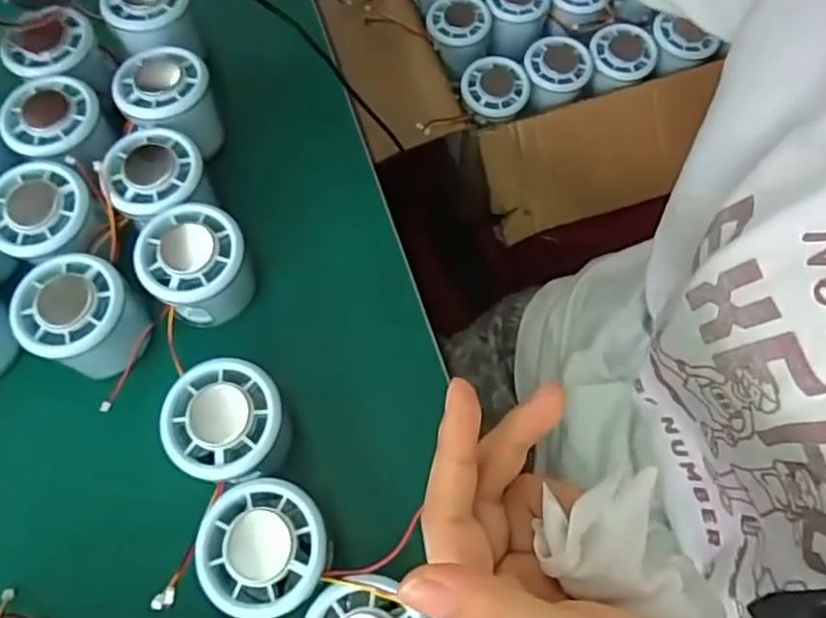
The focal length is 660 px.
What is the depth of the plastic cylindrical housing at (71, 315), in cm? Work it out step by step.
Edges: (19, 282), (136, 341)
Physical size ≈ 7.2 cm
Size in pixels = √((136 - 19)² + (341 - 282)²) = 131 px
Distance = focal length × physical size / size in pixels = 660 × 7.2 / 131 = 36.3 cm
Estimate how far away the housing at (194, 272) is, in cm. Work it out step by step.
Edges: (195, 203), (196, 326)
Physical size ≈ 7.1 cm
Size in pixels = √((196 - 195)² + (326 - 203)²) = 123 px
Distance = focal length × physical size / size in pixels = 660 × 7.1 / 123 = 38.1 cm
